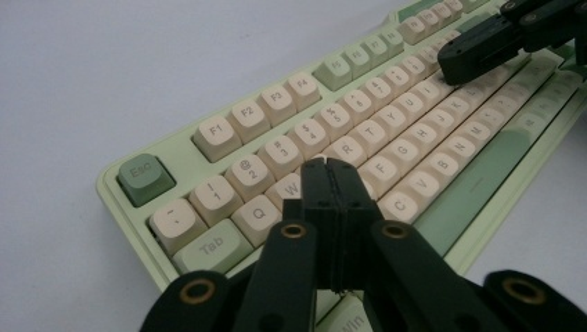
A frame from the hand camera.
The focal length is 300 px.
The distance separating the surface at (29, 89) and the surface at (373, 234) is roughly 24.9 cm.
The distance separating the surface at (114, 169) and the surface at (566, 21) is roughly 24.0 cm.
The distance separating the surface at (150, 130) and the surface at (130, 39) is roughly 10.6 cm.
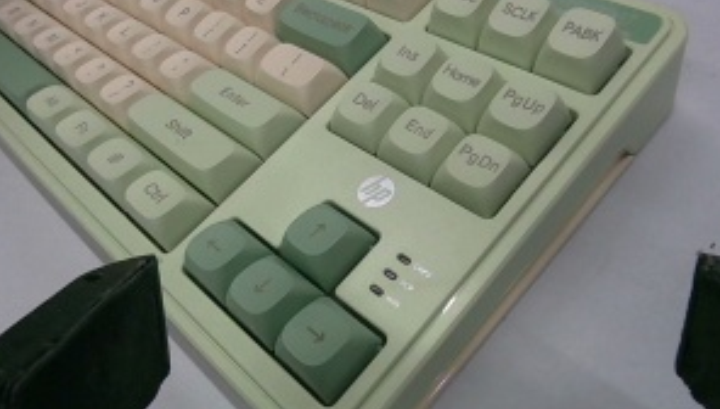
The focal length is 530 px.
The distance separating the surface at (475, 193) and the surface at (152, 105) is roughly 10.8 cm.
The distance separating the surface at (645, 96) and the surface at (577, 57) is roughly 2.3 cm.
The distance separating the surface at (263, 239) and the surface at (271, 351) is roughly 3.2 cm.
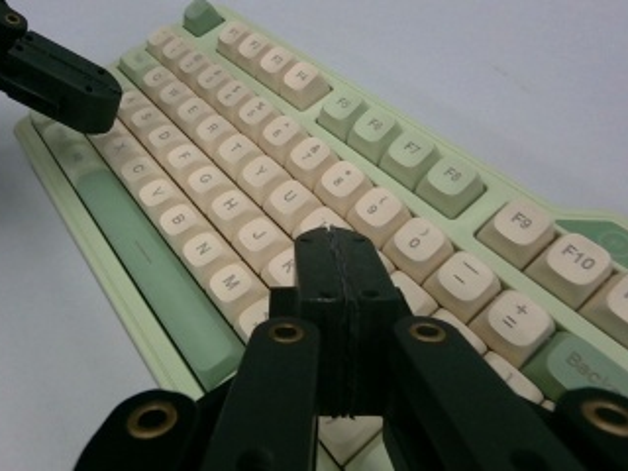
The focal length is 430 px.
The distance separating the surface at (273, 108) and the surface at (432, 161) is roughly 7.5 cm.
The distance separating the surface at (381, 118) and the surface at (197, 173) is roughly 7.9 cm.
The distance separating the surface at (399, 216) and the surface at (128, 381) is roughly 12.0 cm.
